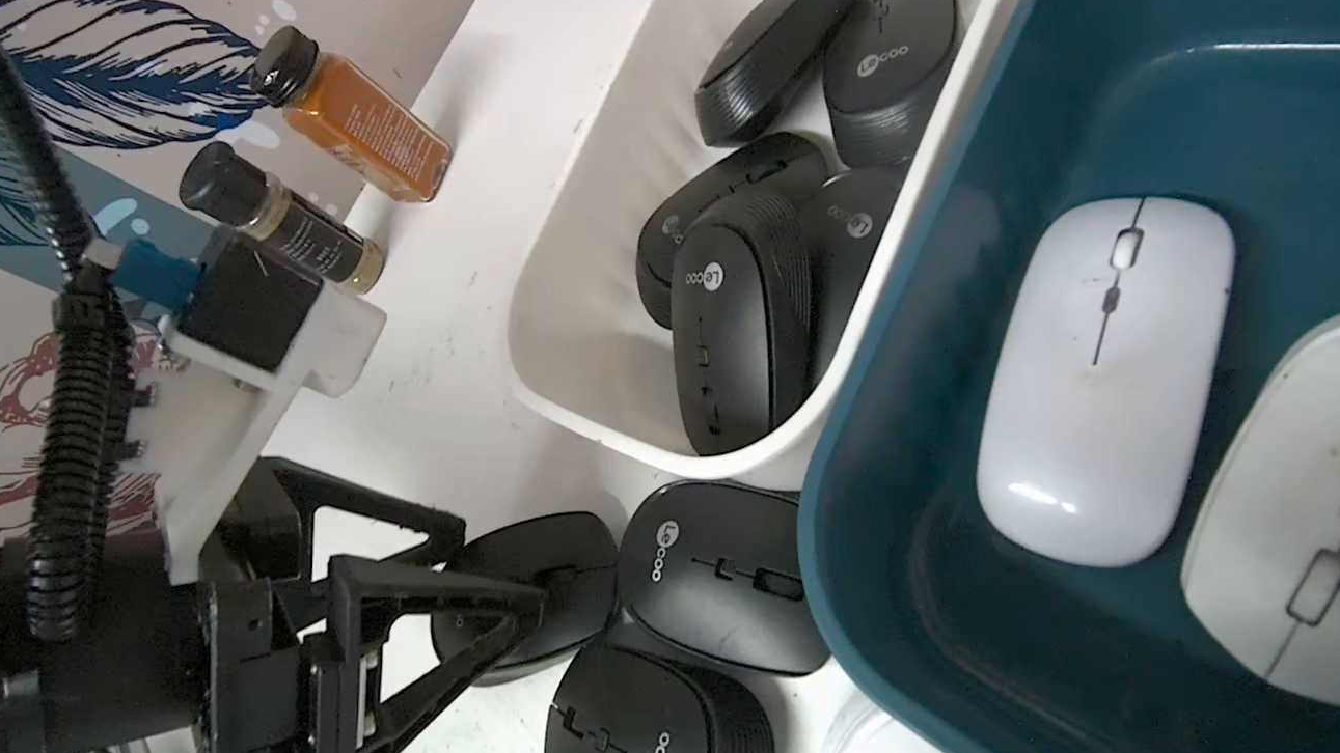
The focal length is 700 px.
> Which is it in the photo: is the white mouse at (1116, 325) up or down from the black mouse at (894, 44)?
Down.
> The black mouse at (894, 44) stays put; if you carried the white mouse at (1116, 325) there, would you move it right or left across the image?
Left.
